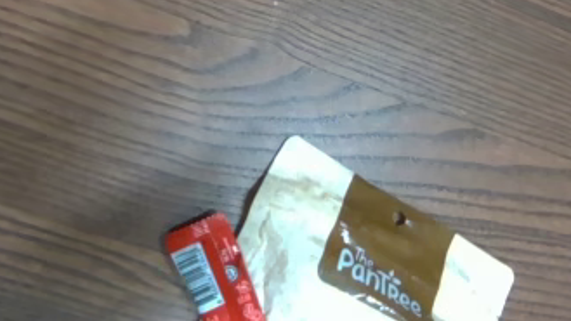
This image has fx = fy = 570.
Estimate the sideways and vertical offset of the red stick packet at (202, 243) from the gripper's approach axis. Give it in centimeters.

left by 3, down by 12

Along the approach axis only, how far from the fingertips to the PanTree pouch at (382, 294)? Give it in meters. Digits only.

0.14

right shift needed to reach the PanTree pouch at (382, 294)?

yes

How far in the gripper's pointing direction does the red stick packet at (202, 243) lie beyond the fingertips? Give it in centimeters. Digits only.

15

